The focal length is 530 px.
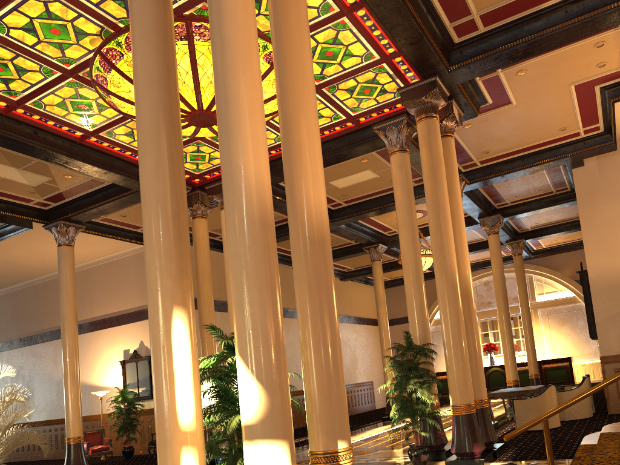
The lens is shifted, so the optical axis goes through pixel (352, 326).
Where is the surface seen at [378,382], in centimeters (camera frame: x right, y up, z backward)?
(132, -273, -2532)

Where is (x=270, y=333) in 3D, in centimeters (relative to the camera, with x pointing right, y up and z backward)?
(-55, -5, -359)

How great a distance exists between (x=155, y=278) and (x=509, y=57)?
21.1 feet

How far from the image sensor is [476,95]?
9.22m

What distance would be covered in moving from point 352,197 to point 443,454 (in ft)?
25.3

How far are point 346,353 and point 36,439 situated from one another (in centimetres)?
1609

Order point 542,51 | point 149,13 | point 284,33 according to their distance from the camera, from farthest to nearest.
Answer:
point 542,51 → point 284,33 → point 149,13

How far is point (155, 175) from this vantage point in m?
4.07

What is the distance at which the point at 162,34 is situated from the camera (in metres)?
4.24

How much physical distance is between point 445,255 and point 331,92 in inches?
133

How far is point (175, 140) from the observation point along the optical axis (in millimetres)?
4196

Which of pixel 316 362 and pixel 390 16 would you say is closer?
pixel 316 362

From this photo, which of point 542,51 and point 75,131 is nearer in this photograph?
point 542,51

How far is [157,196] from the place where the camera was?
13.3 feet

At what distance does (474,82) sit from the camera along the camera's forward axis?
8836mm

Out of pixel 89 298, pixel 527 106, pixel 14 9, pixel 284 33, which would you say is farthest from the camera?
pixel 89 298

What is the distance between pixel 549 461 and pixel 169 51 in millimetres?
5218

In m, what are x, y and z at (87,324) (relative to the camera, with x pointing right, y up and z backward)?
(-8.62, 0.07, -17.18)

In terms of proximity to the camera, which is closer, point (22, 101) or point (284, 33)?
point (284, 33)

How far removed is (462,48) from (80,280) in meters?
14.6

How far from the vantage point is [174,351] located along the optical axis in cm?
394

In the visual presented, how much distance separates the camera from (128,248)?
16314mm

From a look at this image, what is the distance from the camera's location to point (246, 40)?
3.82 metres
